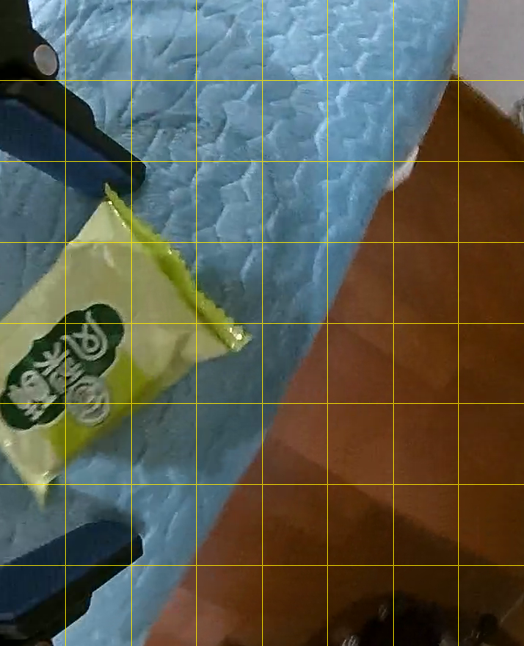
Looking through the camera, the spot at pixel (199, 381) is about one hundred four millimetres away.
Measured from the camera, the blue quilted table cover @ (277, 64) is one hundred five millimetres away.
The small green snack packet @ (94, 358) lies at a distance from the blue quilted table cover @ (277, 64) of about eighty-seven millimetres.
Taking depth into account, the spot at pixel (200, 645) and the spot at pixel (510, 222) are one thousand one hundred sixteen millimetres apart.
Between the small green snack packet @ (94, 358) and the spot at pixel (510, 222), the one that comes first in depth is the small green snack packet @ (94, 358).
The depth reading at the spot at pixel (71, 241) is ninety-nine millimetres.
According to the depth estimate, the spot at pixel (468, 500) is eight hundred thirty-one millimetres from the camera.
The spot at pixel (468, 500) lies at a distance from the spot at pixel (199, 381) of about nine hundred twenty-seven millimetres.
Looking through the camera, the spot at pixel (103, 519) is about one hundred one millimetres away.
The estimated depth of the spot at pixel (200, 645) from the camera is seven hundred seventy-four millimetres.
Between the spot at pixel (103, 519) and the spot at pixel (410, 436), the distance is eight hundred four millimetres.
